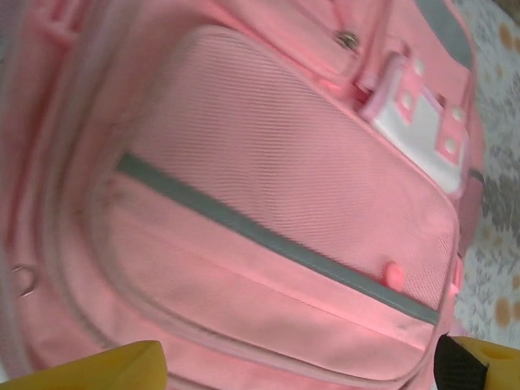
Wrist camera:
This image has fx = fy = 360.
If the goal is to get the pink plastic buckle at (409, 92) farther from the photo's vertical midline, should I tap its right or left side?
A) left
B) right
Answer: A) left
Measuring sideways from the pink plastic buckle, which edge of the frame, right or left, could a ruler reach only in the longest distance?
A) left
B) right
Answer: A) left
